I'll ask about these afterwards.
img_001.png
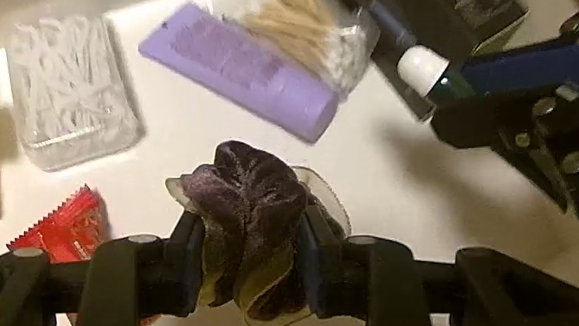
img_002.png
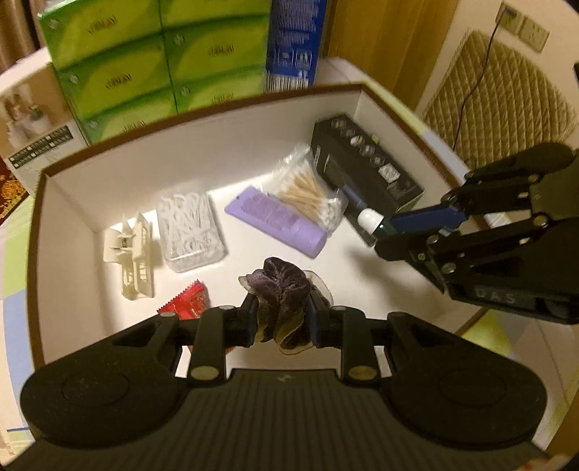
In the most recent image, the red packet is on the left.
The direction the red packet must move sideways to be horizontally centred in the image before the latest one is right.
